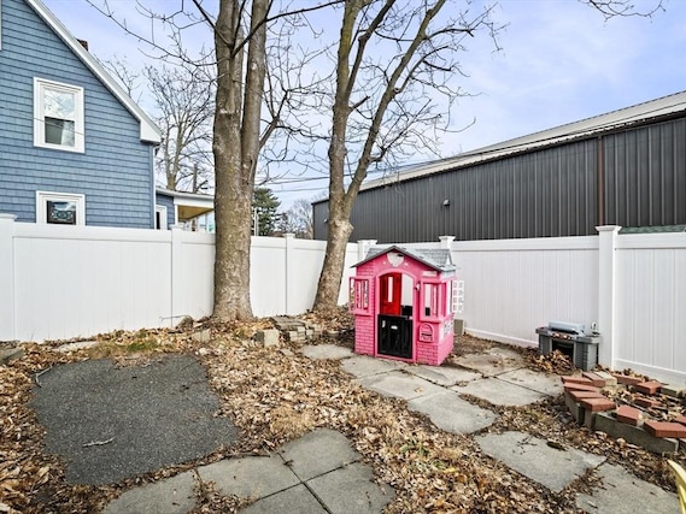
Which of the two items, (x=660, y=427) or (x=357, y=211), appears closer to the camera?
(x=660, y=427)

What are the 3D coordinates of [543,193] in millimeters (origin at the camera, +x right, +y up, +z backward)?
(4674, 1489, -8282)

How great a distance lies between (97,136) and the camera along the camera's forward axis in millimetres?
8385

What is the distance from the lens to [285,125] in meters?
8.60

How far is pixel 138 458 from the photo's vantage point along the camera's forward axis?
2.79m

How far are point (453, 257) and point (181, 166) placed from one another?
1704 centimetres

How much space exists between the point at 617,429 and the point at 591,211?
584 centimetres

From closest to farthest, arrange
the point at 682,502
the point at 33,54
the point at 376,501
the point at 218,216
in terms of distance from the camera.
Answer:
the point at 682,502 < the point at 376,501 < the point at 218,216 < the point at 33,54

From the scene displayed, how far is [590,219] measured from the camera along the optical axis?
24.6 feet

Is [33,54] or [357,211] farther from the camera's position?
[357,211]

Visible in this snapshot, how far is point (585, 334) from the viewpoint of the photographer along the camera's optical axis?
493 centimetres

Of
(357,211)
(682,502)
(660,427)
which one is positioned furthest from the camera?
(357,211)

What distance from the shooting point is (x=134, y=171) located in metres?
8.84

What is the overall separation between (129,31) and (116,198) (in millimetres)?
4930

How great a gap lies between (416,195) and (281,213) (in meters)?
23.3

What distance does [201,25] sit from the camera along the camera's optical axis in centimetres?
584

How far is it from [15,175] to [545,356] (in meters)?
10.3

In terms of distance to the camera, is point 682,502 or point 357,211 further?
point 357,211

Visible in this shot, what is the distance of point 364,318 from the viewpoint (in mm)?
5810

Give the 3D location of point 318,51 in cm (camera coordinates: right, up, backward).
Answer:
(-50, 437, -775)

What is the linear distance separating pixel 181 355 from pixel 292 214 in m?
30.8

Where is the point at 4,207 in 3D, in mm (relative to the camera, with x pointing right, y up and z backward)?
(-6652, 974, -7458)

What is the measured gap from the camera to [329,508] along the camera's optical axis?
223 centimetres
